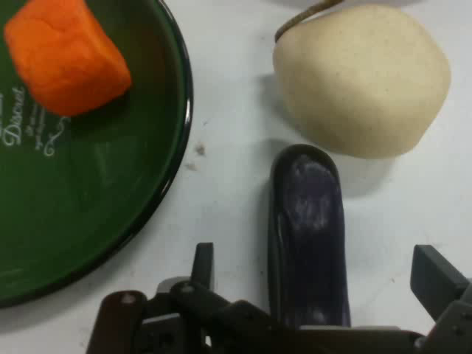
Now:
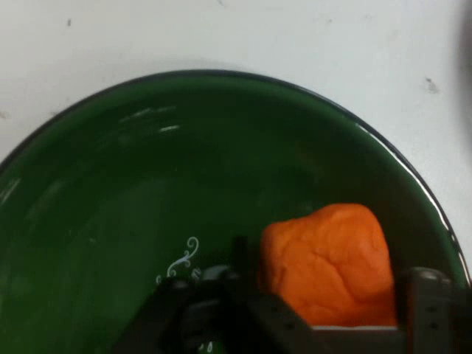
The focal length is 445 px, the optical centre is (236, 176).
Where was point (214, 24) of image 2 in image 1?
out of view
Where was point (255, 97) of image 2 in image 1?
out of view
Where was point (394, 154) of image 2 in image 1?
out of view
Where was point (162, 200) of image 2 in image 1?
out of view
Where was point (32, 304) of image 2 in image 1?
out of view
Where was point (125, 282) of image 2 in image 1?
out of view
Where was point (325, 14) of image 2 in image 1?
out of view
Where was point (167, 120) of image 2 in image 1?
out of view
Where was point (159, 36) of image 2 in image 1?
out of view
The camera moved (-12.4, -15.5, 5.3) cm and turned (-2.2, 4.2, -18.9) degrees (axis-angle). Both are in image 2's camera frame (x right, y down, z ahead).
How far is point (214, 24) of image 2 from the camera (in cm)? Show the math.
In image 1: out of view, so can't triangulate
Depth ≈ 24.6 cm
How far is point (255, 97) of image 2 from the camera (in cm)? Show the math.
In image 1: out of view, so can't triangulate
Depth ≈ 21.3 cm
